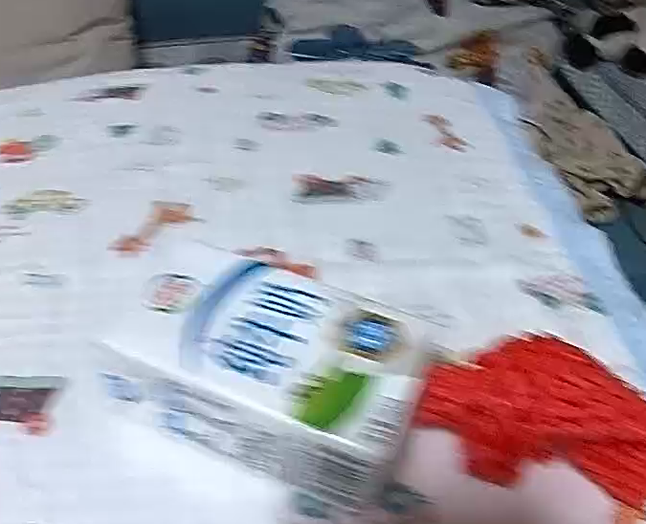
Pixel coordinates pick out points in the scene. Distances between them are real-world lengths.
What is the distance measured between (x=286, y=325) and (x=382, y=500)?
72 mm

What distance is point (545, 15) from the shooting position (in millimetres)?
1103

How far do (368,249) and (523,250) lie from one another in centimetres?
9.1

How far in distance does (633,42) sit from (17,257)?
1.17 metres

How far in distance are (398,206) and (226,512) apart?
207 mm

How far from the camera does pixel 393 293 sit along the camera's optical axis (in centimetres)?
28.3

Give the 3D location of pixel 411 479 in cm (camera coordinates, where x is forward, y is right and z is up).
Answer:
(20.6, 3.2, -8.0)

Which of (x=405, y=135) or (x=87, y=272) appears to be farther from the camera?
(x=405, y=135)

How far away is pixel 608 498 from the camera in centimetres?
20.3

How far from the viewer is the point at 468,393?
192mm

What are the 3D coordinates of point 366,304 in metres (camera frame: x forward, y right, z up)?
(0.214, 0.016, -0.015)

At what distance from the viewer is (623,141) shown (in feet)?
3.35

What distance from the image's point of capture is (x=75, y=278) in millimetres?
272

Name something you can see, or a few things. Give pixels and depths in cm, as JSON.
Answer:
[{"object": "carton", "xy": [285, 372], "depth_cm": 18.7}]

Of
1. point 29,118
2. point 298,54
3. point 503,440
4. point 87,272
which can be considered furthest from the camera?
point 298,54

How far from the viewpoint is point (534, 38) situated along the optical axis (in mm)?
1108

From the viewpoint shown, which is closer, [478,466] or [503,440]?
[503,440]

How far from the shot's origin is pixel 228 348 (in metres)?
0.19
